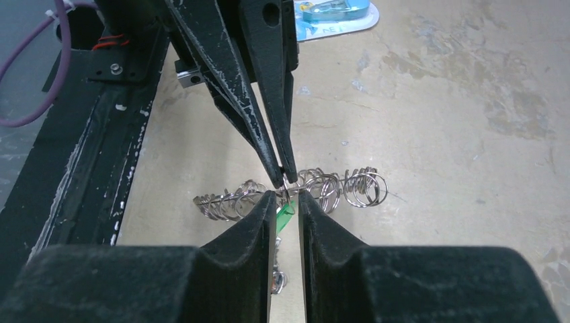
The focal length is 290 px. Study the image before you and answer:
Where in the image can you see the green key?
[285,217]

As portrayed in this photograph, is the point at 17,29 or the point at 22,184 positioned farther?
the point at 17,29

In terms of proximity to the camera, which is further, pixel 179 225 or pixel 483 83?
pixel 483 83

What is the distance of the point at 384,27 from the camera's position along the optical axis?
1.353 ft

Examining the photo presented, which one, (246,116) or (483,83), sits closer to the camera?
(246,116)

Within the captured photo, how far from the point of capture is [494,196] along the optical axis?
31.0cm

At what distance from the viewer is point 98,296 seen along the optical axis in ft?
0.10

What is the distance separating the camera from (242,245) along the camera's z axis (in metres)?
0.08

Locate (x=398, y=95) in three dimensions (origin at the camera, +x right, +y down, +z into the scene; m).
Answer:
(0.134, -0.087, 0.362)

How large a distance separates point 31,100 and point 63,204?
14.3 cm

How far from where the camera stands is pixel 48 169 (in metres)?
0.30

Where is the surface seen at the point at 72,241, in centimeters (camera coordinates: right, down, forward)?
(-20.4, 7.0, 27.0)

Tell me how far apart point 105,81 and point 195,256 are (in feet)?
1.27

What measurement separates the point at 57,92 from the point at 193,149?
0.455 feet

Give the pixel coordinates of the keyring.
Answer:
[336, 188]

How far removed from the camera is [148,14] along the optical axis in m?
0.36

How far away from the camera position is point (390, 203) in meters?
0.30

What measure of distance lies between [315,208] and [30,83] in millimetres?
403

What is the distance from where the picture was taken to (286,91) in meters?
0.18
